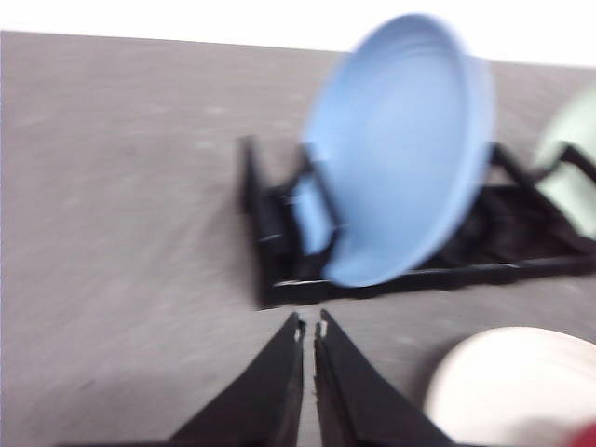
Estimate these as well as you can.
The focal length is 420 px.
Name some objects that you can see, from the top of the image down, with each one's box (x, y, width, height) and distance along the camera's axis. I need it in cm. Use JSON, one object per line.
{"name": "blue plate", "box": [293, 15, 200, 272], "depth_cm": 32.6}
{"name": "pale green plate", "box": [535, 85, 61, 154], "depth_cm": 43.9}
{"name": "black dish rack", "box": [240, 137, 356, 170], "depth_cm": 41.1}
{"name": "white plate", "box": [425, 328, 171, 119], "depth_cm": 30.2}

